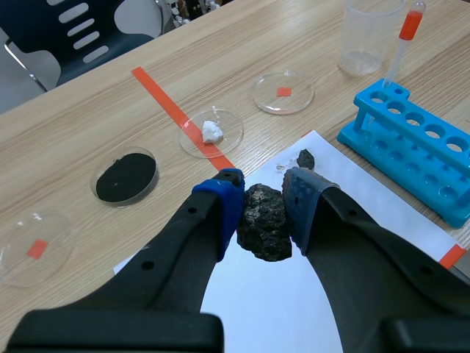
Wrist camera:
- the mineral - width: 1 inch
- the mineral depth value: 5 inches
